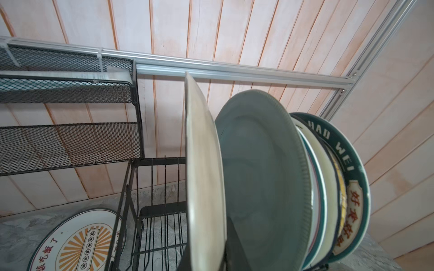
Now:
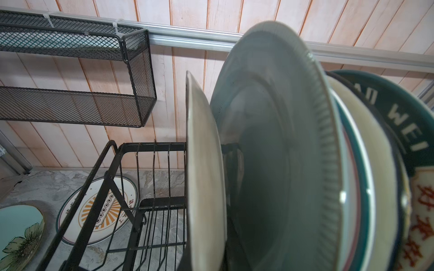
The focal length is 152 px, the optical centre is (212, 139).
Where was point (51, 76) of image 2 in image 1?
out of view
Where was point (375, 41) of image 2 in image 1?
[305, 66]
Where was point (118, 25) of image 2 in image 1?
[102, 56]
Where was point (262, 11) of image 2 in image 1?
[232, 43]
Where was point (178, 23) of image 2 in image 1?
[160, 50]
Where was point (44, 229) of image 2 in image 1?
out of view
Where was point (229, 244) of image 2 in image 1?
on the gripper
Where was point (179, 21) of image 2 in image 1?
[160, 48]
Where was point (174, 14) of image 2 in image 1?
[156, 42]
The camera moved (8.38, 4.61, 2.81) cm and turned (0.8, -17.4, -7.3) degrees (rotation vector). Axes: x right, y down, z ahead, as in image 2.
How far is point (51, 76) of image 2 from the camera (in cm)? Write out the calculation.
Same point in image 1: out of view, so can't triangulate
Estimated depth ≈ 35.4 cm
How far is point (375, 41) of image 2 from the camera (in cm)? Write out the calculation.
Same point in image 1: (305, 66)
Lens distortion: small, but non-square pixels can throw off triangulation
Estimated depth ≈ 35.7 cm
